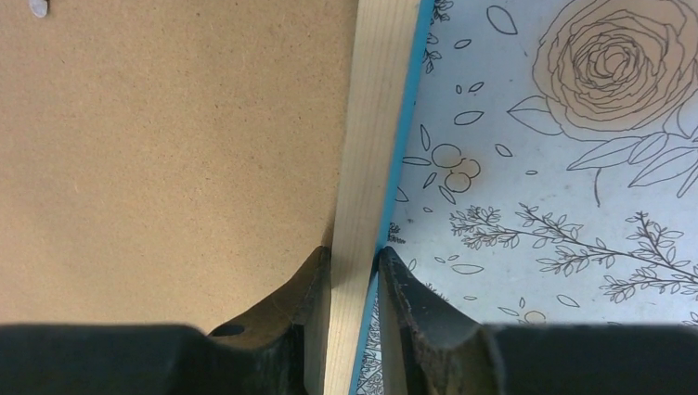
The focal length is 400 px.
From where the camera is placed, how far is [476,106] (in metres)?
0.119

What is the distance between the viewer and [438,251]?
0.148 meters

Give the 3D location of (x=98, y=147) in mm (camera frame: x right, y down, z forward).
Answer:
(-114, -23, 185)

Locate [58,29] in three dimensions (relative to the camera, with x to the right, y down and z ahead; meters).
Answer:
(-0.112, -0.065, 0.157)

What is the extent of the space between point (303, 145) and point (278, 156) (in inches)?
0.48

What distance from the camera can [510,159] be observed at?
12.3 cm

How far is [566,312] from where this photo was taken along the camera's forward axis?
141 mm

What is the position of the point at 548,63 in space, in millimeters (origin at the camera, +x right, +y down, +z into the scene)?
(54, -36, 107)

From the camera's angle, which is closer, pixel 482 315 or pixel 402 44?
pixel 402 44

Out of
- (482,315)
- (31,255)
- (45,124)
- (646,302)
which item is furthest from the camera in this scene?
(31,255)

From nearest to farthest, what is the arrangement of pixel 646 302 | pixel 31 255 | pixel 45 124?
pixel 646 302, pixel 45 124, pixel 31 255

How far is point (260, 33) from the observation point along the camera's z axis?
125 millimetres

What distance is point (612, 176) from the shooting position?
115mm

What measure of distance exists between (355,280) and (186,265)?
10.2cm

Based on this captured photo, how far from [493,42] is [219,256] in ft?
0.475

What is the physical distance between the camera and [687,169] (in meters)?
0.107

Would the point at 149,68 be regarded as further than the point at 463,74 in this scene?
Yes

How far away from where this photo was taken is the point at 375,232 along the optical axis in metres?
0.133

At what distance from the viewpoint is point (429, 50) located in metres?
0.116

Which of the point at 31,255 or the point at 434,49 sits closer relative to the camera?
the point at 434,49

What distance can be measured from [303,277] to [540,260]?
82mm

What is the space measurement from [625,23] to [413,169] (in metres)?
0.069

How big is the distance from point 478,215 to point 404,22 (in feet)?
0.221
